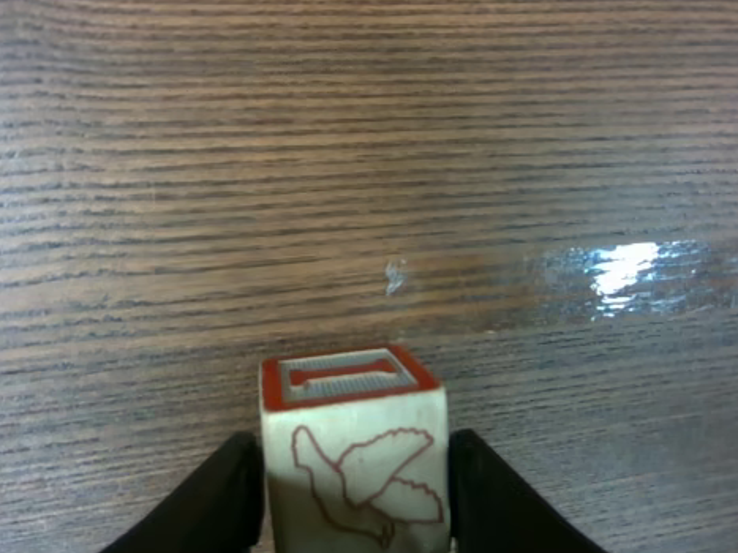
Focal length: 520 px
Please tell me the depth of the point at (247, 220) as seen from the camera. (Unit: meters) It's 0.103 meters away.
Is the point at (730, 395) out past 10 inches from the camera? No
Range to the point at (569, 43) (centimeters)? I'd say 11.2 centimeters.
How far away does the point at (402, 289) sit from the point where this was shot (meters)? That's 0.111 meters.
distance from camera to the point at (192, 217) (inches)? About 3.9 inches from the camera.
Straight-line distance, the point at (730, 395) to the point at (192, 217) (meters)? It's about 0.139 meters.
